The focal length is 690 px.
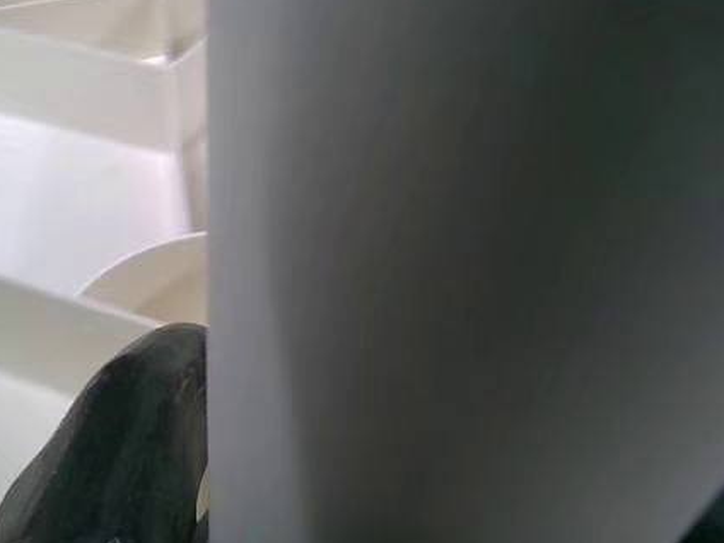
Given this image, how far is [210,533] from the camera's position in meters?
0.066

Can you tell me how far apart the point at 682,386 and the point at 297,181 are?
3.5cm

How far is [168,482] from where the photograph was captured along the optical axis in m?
0.063

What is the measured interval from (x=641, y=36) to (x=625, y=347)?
0.023 metres

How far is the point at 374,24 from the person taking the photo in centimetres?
4.7

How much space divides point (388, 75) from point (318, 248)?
0.014m

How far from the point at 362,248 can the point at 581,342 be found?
0.060ft

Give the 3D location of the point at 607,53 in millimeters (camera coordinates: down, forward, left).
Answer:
(-14, 45, -15)

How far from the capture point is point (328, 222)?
5.3cm

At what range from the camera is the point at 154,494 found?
0.200 ft

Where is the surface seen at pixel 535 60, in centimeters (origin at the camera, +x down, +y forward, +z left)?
(-1.4, 4.6, -1.1)

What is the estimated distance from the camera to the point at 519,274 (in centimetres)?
5.2

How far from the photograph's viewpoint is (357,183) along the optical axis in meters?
0.051

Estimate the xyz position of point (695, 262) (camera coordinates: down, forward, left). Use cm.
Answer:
(-0.1, 5.2, -2.4)

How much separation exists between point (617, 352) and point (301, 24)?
0.034 metres

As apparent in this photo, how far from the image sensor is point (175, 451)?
0.066 m

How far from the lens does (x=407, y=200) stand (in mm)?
51
